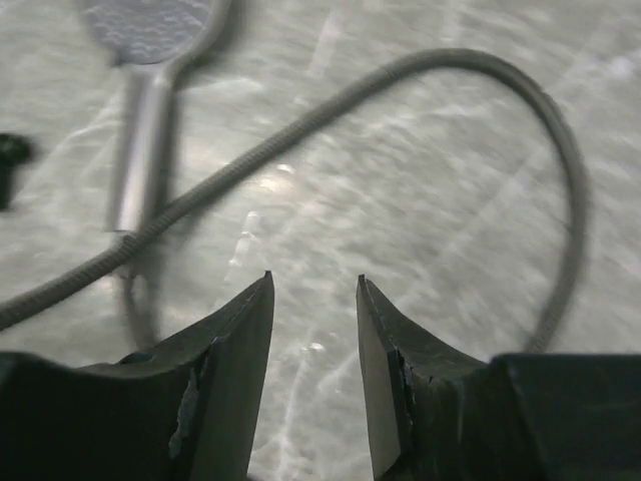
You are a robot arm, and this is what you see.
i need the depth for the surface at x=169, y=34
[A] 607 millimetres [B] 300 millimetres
[B]
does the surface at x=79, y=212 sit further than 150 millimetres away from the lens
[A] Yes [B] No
[A]
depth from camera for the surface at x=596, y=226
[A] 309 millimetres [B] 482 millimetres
[A]
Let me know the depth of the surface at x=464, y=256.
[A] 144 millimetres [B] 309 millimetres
[B]
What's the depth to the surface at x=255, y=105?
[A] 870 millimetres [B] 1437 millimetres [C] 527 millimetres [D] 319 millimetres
[D]
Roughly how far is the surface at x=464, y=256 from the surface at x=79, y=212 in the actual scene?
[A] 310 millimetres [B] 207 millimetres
[A]
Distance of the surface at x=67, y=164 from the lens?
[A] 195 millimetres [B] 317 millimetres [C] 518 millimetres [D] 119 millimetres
[B]
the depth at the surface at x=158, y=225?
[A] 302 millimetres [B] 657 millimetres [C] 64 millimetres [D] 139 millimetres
[A]
